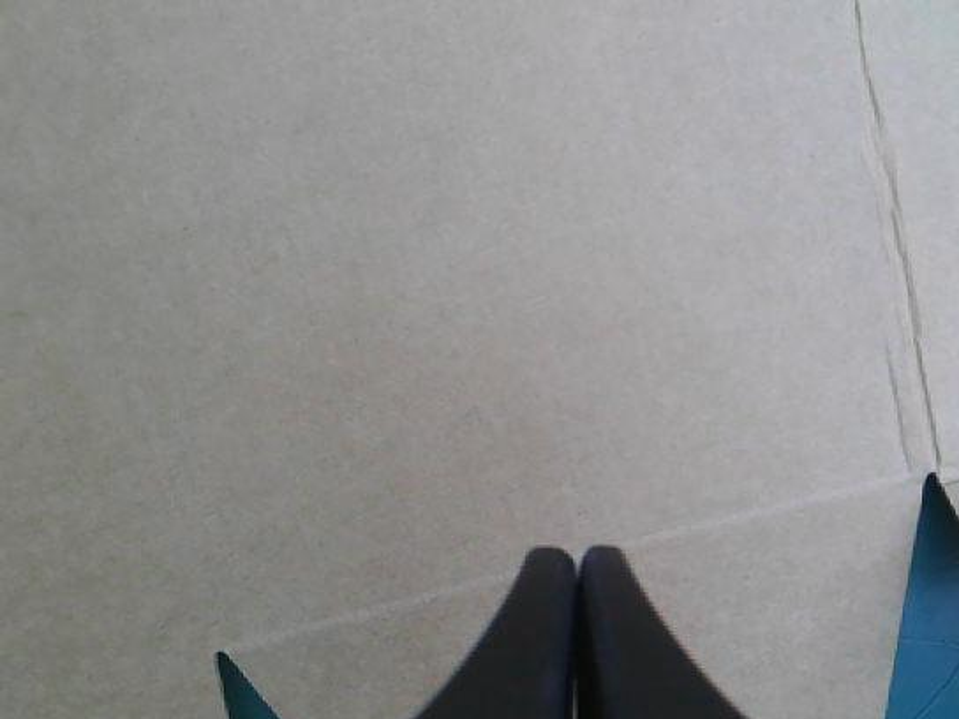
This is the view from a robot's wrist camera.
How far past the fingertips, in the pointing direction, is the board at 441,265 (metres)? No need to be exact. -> 0.10 m
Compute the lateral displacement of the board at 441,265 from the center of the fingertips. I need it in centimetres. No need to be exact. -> left: 3 cm
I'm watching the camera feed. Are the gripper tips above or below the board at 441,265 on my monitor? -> below
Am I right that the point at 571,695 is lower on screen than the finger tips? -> yes
